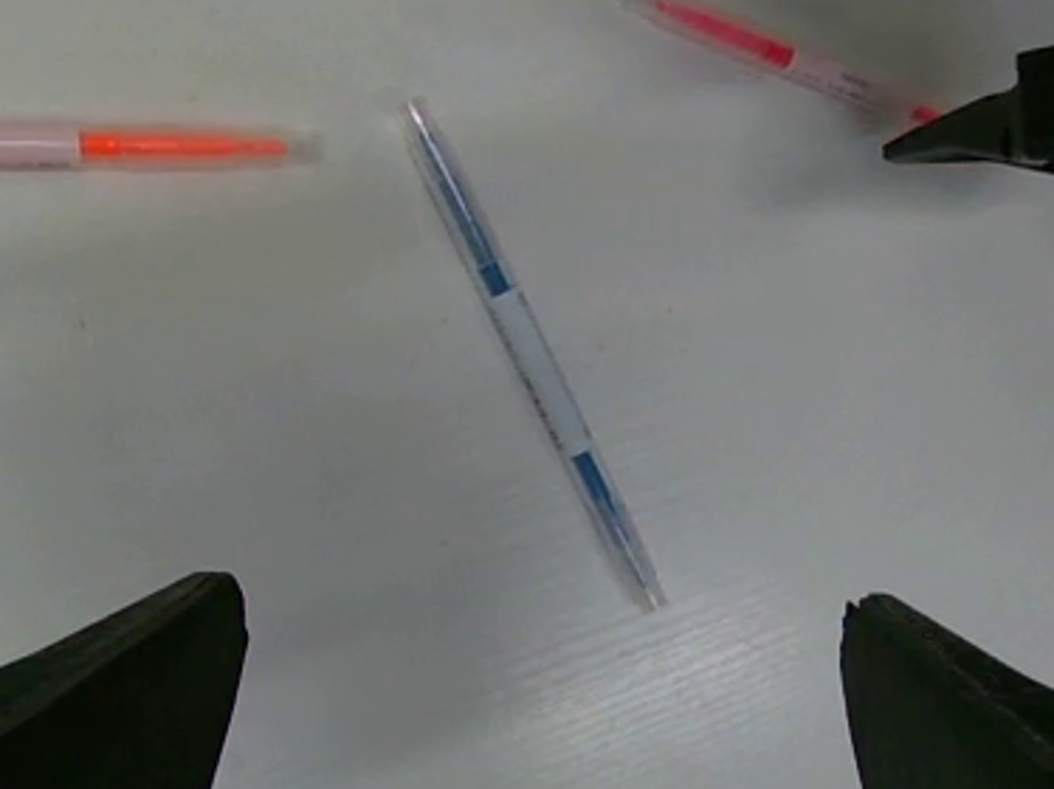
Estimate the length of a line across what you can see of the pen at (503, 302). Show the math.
Actual size ≈ 15.3 cm
Edges: (406, 107), (656, 606)
Size in pixels = √((656 − 406)² + (606 − 107)²) = 558 px
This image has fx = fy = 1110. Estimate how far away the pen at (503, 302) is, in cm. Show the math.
Distance from the camera = focal length × actual size ÷ size in pixels = 1110 × 15.3 ÷ 558 = 30.4 cm
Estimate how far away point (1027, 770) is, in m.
0.088
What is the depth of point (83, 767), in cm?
10.5
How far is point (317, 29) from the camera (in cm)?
26.6
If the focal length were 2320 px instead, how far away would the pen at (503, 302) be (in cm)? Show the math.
Distance from the camera = focal length × actual size ÷ size in pixels = 2320 × 15.3 ÷ 558 = 63.6 cm
